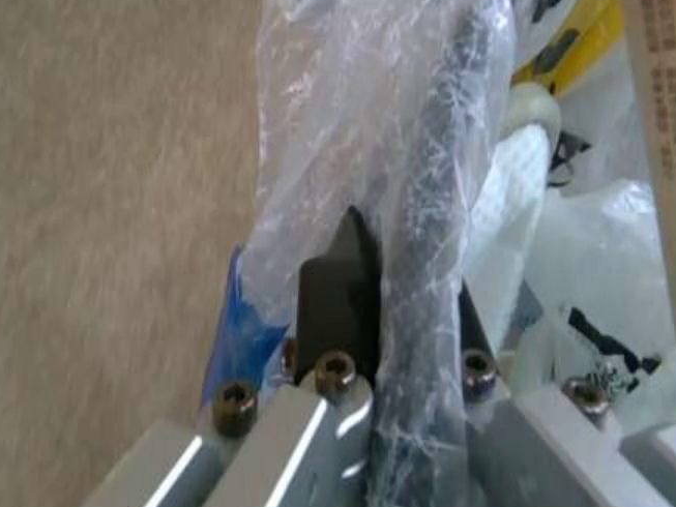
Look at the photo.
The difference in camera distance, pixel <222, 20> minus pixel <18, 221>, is 10 cm.
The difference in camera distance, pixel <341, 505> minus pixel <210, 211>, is -32 cm.
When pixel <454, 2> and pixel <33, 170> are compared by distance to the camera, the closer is pixel <454, 2>.
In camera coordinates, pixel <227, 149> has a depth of 43 cm.
